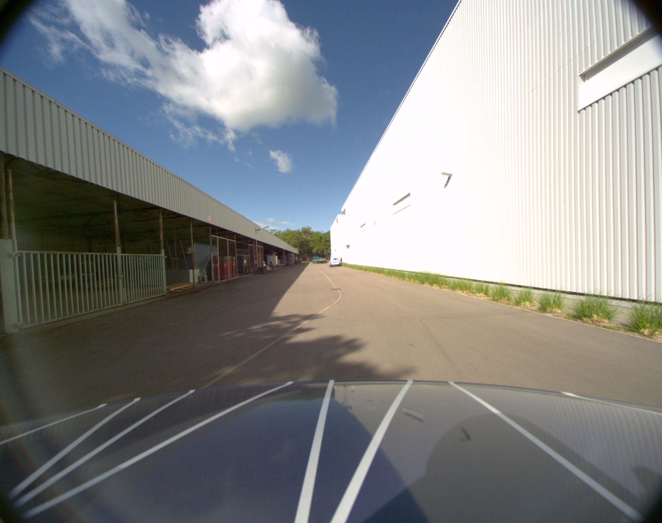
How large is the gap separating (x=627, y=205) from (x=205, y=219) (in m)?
16.9

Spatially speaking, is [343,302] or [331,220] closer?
[343,302]

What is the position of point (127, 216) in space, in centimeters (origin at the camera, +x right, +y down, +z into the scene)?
(-1450, -334, 1649)

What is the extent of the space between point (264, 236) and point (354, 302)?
23.6 metres

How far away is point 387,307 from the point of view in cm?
781

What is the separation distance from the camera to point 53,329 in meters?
5.86

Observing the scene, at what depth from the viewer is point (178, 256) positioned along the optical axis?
16392 mm

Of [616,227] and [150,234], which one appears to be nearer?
[616,227]

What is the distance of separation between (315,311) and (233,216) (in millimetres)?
14113

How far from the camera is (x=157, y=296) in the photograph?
390 inches

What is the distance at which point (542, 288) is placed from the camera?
8.19 meters

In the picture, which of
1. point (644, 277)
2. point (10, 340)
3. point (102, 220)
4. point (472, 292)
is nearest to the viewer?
point (10, 340)

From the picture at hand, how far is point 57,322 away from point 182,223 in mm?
16873

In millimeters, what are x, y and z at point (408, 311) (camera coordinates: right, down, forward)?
(2353, 1458, 7201)

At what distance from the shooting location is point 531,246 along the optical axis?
28.0 ft

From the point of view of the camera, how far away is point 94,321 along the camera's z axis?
21.8 ft

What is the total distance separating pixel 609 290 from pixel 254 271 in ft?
85.2

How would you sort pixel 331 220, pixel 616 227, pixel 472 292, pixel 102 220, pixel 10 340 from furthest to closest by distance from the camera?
1. pixel 331 220
2. pixel 102 220
3. pixel 472 292
4. pixel 616 227
5. pixel 10 340

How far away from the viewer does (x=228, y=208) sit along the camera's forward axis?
1774cm

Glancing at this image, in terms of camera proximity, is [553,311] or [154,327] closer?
[553,311]

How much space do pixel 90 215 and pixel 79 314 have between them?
1216 centimetres

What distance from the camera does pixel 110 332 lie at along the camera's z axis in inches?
227

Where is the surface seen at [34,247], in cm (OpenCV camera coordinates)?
(-2217, -126, 1729)
